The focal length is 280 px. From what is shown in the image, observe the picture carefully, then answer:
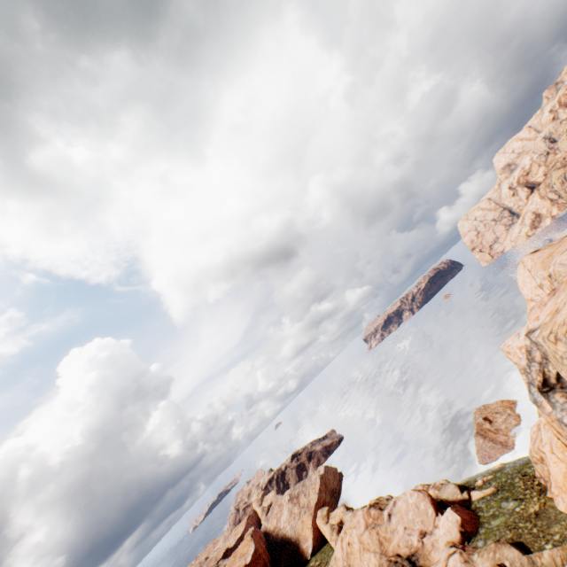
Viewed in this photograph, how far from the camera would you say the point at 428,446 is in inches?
2464

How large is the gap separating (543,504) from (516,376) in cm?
3492

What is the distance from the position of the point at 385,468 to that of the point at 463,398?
999 inches

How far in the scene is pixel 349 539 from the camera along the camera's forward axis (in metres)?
41.8

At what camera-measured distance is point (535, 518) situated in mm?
28891

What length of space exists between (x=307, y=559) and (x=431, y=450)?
115ft

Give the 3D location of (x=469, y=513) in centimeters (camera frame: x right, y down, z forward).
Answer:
(2336, 2894, 3569)

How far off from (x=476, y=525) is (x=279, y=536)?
202 ft

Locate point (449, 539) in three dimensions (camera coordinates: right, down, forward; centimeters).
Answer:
(1928, 2967, 3291)

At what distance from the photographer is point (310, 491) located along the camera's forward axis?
76.6m

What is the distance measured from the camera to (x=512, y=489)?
35.5 meters

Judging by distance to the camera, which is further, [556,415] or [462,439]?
[462,439]

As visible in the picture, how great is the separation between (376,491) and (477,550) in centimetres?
4080

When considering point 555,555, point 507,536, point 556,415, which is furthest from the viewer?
point 507,536

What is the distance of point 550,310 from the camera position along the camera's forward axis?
57.9 feet

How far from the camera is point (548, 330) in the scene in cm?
1644

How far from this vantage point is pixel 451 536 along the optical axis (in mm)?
33094

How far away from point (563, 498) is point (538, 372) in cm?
1931

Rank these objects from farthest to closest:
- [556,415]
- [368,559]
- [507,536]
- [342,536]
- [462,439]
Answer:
[462,439], [342,536], [368,559], [507,536], [556,415]

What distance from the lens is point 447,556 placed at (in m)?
30.3

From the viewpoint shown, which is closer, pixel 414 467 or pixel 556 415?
pixel 556 415

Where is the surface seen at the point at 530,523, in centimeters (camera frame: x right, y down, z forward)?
(2509, 2437, 2883)

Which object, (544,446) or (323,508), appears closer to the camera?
(544,446)
